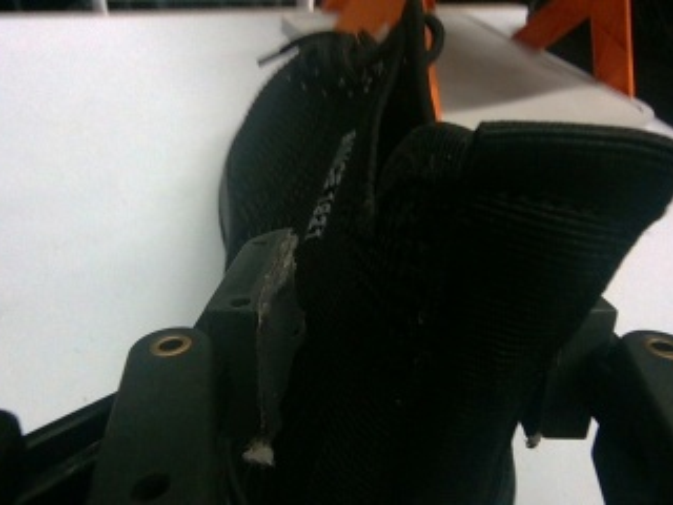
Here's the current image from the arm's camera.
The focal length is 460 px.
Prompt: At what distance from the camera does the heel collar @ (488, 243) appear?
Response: ~6.4 centimeters

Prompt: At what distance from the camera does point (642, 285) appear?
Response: ~22.7 centimeters

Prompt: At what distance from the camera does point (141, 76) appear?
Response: ~31.2 centimeters

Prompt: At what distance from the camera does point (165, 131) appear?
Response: ~26.6 centimeters

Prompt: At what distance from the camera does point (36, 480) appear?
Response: ~5.9 centimeters

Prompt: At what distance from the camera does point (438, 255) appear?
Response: ~7.1 centimeters

